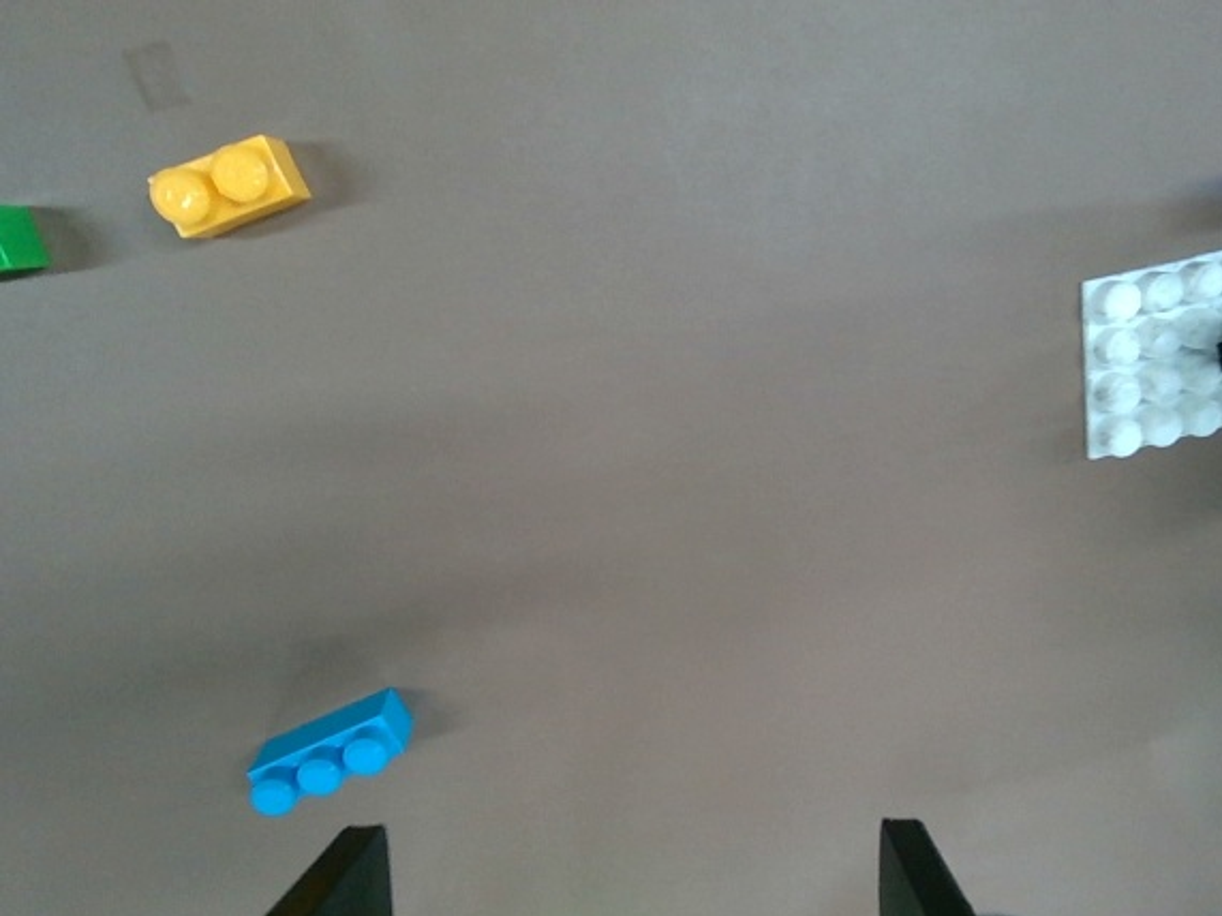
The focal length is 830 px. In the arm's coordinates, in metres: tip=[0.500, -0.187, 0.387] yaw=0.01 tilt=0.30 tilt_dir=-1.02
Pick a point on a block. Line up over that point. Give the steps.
Block: pixel (307, 760)
Going straight down, the gripper lands at: (576, 417)
Error right in the picture ≈ -0.184 m
Error up in the picture ≈ -0.197 m
Picture right, in the arm's axes = (cos(yaw), sin(yaw)) = (cos(0.01), sin(0.01)) = (1.000, 0.010)
Picture up, in the arm's axes = (-sin(yaw), cos(yaw)) = (-0.010, 1.000)
Move = error right × picture right + error up × picture up = -0.184 × (1.000, 0.010) + (-0.197) × (-0.010, 1.000) = (-0.182, -0.199) m
Goal = tip + move = (0.500, -0.187) + (-0.182, -0.199) = (0.318, -0.386) m
Length of the move = √((-0.182)² + (-0.199)²) = 0.270 m
Lined up before the move (within 0.02 m)? 0.270 ≥ 0.02, so no
